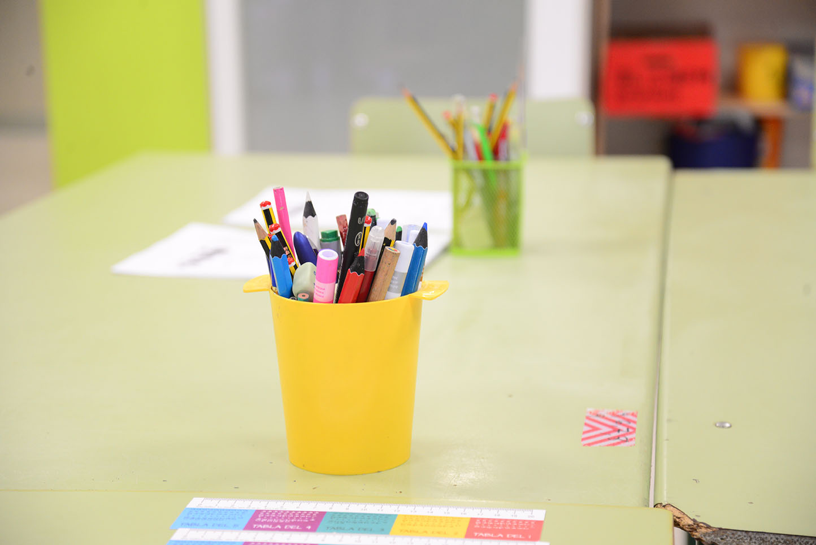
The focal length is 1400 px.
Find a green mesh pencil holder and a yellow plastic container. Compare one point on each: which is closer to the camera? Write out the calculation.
Green mesh pencil holder: pixel (487, 207), depth: about 142.1 cm
Yellow plastic container: pixel (348, 377), depth: about 93.5 cm
Comparison: 93.5 < 142.1
Closer: yellow plastic container
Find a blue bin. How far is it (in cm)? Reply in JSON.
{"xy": [713, 145], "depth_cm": 314.8}
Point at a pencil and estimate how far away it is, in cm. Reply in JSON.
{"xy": [428, 123], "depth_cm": 140.9}
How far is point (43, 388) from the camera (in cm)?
109.7
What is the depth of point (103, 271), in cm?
138.8
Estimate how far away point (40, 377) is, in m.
1.117
